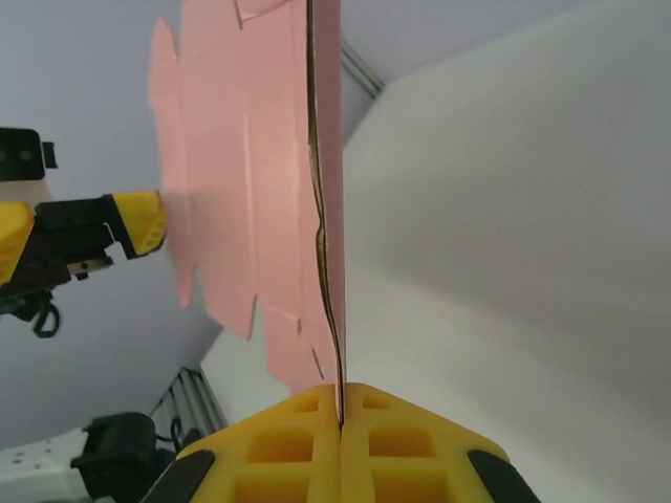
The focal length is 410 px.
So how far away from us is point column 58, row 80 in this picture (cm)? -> Approximately 63.8 cm.
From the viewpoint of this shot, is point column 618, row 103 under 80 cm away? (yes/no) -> yes
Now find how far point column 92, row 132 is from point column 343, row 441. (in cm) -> Around 76.3 cm.
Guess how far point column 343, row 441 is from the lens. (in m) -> Its depth is about 0.067 m.
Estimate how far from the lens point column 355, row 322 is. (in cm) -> 48.6 cm from the camera.
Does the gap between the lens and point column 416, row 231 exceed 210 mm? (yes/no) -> yes
